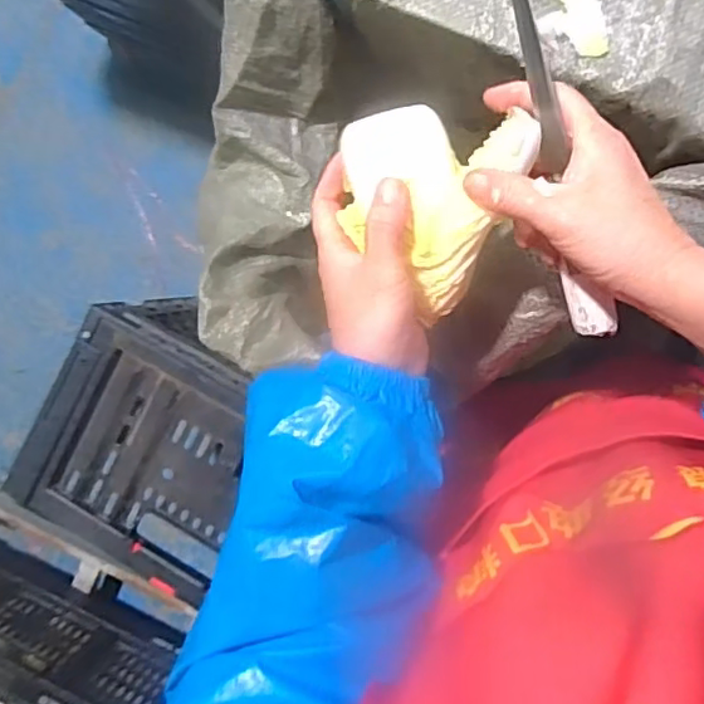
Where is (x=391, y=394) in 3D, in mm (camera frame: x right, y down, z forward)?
(22, 19, 387)

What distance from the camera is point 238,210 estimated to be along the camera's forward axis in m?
0.582

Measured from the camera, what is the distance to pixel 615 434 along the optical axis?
0.437 m

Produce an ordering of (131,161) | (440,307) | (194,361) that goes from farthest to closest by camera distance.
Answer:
1. (131,161)
2. (194,361)
3. (440,307)

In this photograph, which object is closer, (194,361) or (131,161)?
(194,361)

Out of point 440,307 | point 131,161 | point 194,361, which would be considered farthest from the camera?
point 131,161

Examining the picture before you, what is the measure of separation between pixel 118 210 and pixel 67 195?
4.28 inches

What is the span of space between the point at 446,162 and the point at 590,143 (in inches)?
3.13

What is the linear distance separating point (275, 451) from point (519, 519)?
5.42 inches

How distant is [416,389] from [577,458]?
0.106 meters

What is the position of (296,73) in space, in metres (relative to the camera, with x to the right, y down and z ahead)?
(-0.044, -0.225, 0.539)

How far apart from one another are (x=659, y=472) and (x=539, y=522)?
67 mm

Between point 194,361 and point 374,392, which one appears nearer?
point 374,392

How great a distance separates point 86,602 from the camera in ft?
4.293

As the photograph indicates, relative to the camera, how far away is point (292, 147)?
591 mm

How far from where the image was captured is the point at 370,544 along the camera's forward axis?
37.3 centimetres

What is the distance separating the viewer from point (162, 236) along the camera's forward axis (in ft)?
4.173

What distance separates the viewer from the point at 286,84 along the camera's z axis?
547 mm

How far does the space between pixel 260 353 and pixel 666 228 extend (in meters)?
0.306

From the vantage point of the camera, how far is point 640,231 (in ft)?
1.121

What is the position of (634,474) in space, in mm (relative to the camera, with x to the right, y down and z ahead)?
(146, 59, 377)

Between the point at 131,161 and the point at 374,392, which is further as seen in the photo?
the point at 131,161

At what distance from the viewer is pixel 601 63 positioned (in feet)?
1.461
